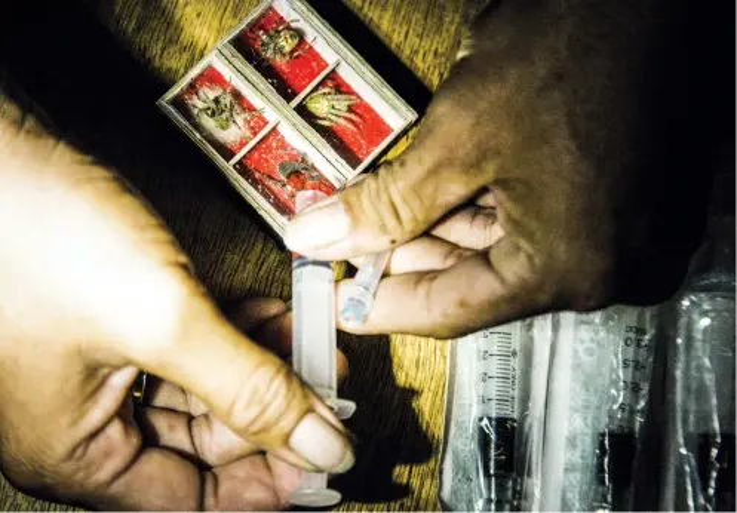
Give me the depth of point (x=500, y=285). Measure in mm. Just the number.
202
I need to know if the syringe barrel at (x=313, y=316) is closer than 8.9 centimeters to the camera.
no
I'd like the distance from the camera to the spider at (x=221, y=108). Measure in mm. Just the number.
236
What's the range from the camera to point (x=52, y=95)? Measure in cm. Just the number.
22.7
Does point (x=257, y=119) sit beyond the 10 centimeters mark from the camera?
yes
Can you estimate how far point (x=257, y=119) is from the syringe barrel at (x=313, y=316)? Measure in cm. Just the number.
7.9
